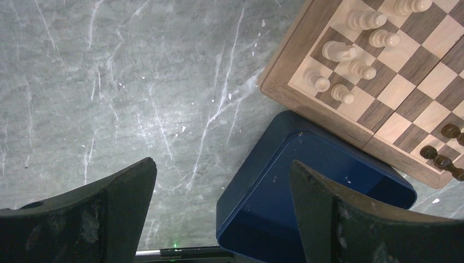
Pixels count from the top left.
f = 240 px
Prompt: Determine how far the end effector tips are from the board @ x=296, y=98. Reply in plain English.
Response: Right now, the board @ x=296, y=98 is 133 mm from the gripper tips.

